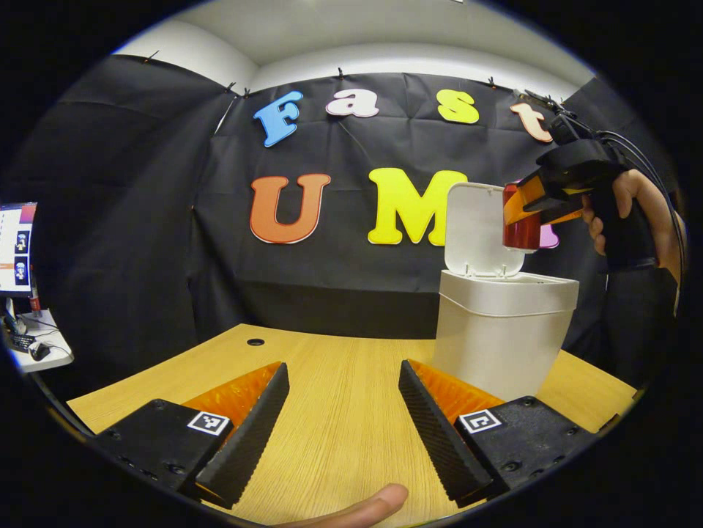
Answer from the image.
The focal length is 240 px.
How far off is the white bin at x=500, y=330 from the spot at x=213, y=372? If something is missing from the image, reply "absent".
0.523 meters.
At what distance from the camera does the spot at x=469, y=290 appear?
0.252 meters.
